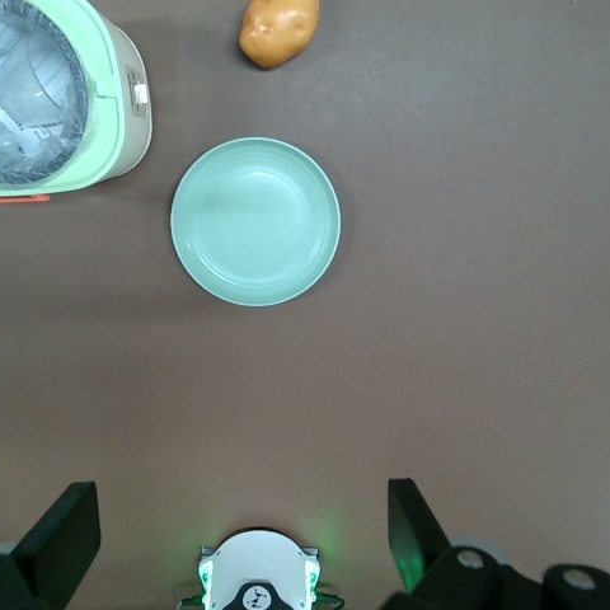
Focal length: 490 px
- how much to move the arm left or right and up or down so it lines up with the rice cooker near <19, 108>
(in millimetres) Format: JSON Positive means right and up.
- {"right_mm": -199, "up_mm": 180}
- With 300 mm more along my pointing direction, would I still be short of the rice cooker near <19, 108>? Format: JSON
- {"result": false}
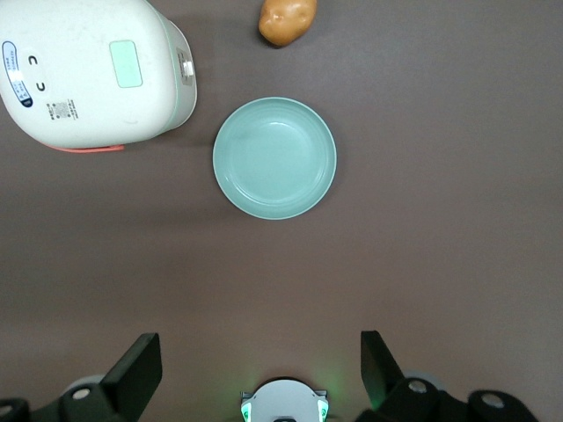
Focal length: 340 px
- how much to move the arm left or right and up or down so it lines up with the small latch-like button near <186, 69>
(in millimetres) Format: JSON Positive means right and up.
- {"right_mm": -119, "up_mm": 199}
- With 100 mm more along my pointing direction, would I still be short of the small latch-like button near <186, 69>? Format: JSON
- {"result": true}
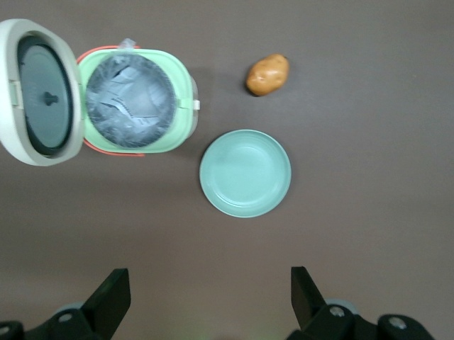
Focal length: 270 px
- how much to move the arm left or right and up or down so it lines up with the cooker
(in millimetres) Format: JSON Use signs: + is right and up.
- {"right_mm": -138, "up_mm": 127}
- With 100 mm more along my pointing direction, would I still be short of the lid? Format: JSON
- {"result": true}
